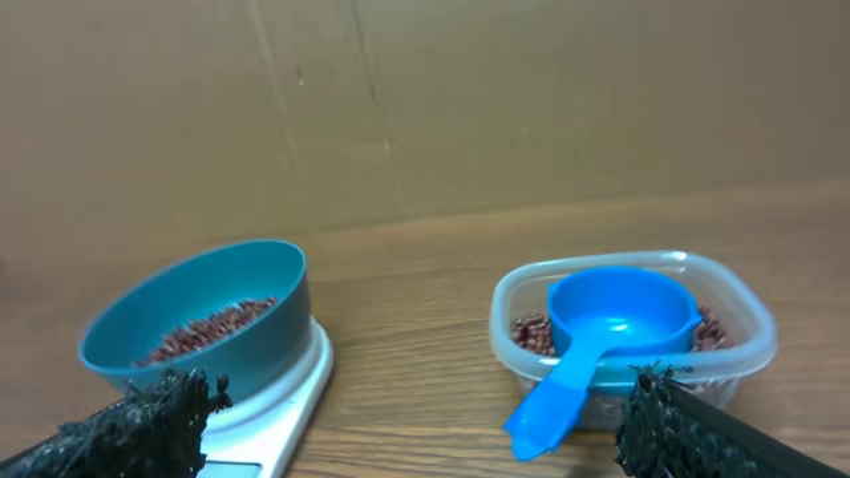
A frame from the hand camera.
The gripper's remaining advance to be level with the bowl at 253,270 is 28.7 centimetres.
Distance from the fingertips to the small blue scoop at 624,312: 26.2 centimetres.
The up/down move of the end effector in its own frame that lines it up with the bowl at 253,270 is 12.8 centimetres down.
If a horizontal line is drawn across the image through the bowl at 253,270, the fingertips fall below it.
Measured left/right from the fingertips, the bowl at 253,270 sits 16.3 centimetres left.
